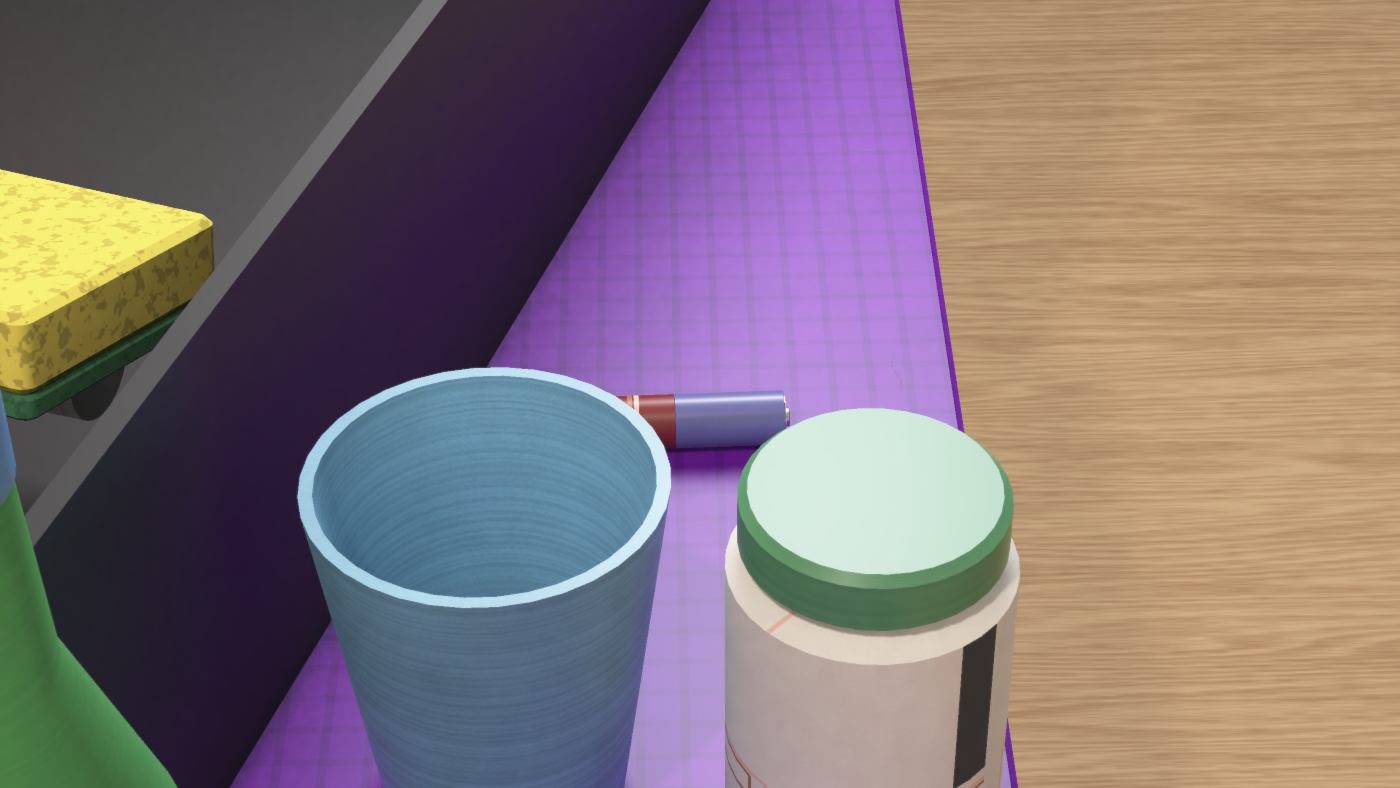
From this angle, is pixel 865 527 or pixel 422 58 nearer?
pixel 865 527

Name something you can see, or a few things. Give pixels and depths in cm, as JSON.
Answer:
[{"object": "jar", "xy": [869, 608], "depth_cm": 53.8}]

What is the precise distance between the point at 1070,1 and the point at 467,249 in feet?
6.30

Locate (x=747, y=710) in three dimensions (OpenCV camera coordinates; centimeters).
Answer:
(1.0, 6.6, 57.2)

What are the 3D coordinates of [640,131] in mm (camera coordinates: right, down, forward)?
(-18, -81, 849)

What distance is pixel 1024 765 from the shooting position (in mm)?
1802

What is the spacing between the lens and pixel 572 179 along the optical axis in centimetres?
80.1

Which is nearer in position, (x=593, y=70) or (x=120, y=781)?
(x=120, y=781)

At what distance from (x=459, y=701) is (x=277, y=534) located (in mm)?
85

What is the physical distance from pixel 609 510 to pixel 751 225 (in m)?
0.21

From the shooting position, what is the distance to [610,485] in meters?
0.61

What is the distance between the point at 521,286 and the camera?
2.536ft

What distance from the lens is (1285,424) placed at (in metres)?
2.08

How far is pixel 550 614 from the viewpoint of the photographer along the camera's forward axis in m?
0.55

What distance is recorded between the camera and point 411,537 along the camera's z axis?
0.62m

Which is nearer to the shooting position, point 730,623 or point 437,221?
point 730,623

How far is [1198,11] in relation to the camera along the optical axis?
2.56 meters

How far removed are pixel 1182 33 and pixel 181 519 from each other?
2.05 meters
